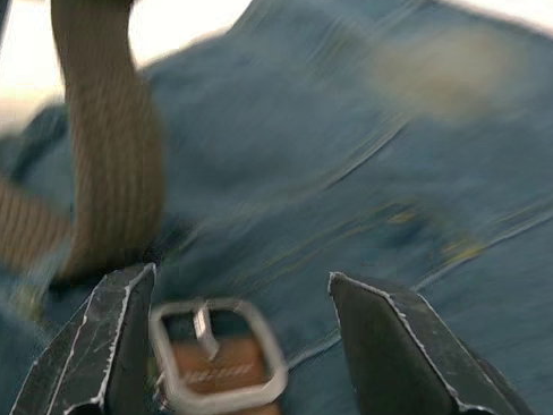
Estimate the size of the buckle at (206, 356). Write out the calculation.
Actual size ~ 4.4 cm
Endpoints: (160, 367), (276, 340)
Size in pixels = sqrt((276 - 160)**2 + (367 - 340)**2) = 119 px
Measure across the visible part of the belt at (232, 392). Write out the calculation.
Actual size ~ 4.1 cm
Endpoints: (173, 410), (287, 376)
Size in pixels = sqrt((287 - 173)**2 + (410 - 376)**2) = 119 px
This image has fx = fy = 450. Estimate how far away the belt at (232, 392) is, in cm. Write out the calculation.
Depth = focal length * actual size / size in pixels = 450 * 4.1 / 119 = 15.5 cm
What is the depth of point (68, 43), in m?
0.130
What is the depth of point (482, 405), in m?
0.059
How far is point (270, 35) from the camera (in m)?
0.345
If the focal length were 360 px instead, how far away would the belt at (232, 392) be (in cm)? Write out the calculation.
Depth = focal length * actual size / size in pixels = 360 * 4.1 / 119 = 12.4 cm
